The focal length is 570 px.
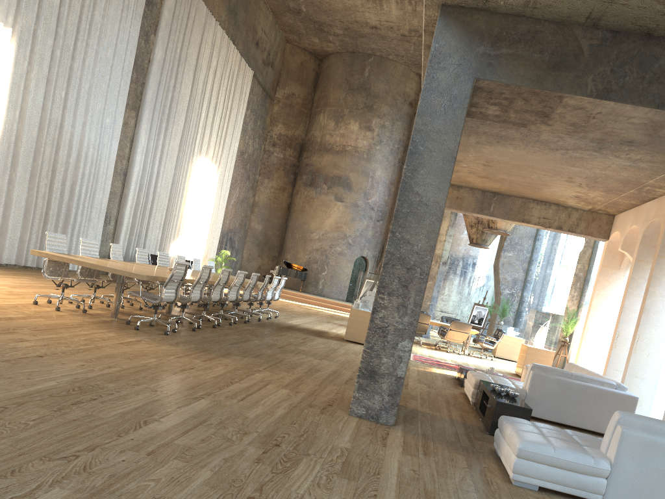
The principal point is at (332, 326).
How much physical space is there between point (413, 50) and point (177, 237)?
13.4m

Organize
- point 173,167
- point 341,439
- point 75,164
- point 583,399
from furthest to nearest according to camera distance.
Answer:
point 173,167 > point 75,164 > point 583,399 > point 341,439

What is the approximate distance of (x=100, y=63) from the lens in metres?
13.4

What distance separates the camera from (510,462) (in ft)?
14.5

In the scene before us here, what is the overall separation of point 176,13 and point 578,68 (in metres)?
14.5

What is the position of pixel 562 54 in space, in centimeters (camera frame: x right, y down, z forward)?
(202, -239, 501)

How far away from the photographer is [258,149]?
85.9 feet

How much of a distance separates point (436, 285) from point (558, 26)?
45.7ft

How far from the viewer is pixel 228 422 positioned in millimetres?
4327

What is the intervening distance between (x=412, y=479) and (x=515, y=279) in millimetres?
16028

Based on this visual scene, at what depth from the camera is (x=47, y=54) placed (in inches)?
457

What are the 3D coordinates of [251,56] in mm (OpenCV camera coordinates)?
(-3236, -10822, 22844)

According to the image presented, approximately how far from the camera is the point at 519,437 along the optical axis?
14.4 ft

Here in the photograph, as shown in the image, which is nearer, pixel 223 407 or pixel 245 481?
pixel 245 481

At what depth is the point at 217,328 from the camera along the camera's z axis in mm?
9672

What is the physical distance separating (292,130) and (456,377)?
2099 cm

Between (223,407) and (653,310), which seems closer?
(223,407)

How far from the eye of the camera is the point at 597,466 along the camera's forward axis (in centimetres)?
422

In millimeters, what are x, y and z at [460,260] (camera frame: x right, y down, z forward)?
(5780, -2981, 25850)

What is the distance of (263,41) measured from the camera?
2376 cm

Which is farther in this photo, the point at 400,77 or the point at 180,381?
the point at 400,77

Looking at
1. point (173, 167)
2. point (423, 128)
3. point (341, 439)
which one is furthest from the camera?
point (173, 167)

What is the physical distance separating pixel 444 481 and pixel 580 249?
130ft
